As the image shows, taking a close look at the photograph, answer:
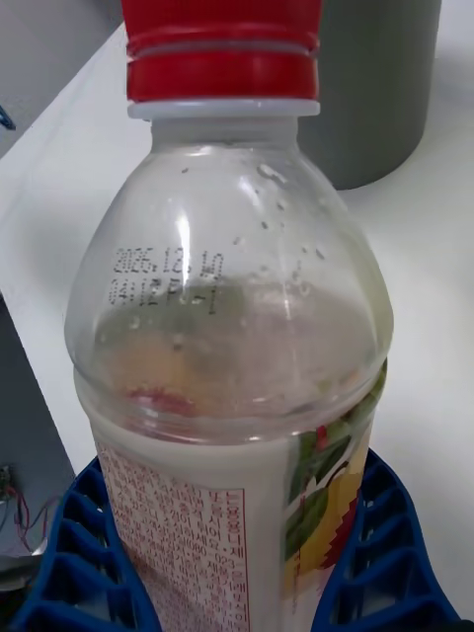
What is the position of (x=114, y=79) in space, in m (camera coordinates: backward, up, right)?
(-0.694, 0.434, -0.215)

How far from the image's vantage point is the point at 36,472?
67.03 inches

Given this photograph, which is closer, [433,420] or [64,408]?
[433,420]

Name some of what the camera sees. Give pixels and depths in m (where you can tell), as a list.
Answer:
- bottle (227, 325)
- gray bin (380, 88): 0.309 m

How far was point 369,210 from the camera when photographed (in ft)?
1.325

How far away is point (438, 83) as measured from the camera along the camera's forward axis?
417 millimetres

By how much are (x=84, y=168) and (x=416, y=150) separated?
1.660 feet

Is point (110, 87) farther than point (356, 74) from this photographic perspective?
Yes

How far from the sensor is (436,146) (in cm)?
39.5

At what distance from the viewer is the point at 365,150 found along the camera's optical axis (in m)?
0.371

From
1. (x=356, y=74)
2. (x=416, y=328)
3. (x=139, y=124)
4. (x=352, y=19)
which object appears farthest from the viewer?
(x=139, y=124)

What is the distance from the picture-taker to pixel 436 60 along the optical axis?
426 mm

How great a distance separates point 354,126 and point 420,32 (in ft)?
0.253

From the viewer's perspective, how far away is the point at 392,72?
300 millimetres

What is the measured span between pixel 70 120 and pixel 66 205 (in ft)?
0.666

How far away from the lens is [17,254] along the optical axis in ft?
2.059

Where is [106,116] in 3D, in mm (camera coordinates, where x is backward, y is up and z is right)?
(-667, 352, -220)

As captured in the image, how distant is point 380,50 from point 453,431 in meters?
0.295
